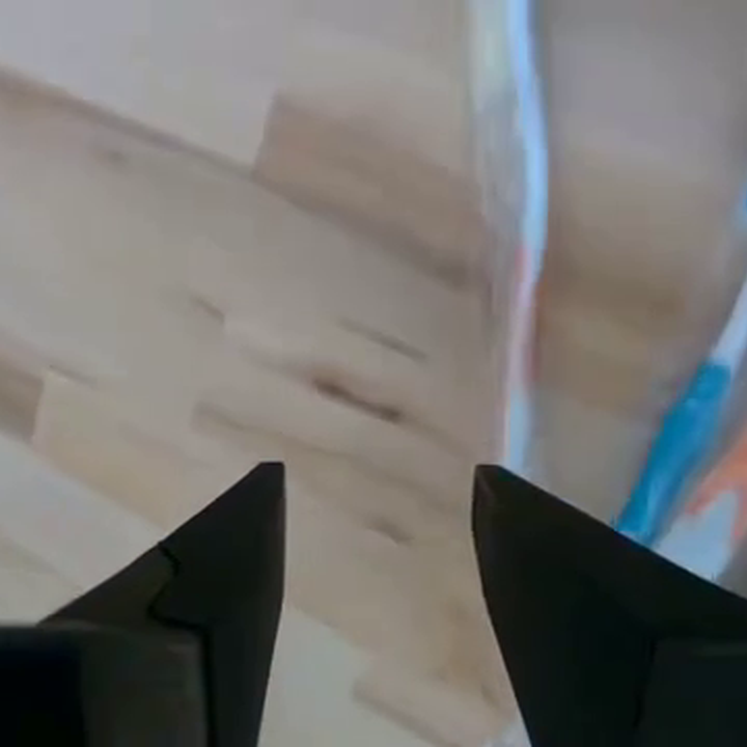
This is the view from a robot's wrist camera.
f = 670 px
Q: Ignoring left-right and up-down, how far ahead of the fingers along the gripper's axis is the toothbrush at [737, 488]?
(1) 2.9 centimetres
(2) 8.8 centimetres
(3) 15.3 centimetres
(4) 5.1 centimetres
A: (4) 5.1 centimetres
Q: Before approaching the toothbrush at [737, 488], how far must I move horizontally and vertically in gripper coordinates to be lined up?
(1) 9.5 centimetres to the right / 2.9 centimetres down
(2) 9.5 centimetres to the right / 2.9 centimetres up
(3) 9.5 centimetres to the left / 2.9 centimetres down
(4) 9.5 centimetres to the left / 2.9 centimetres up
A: (1) 9.5 centimetres to the right / 2.9 centimetres down
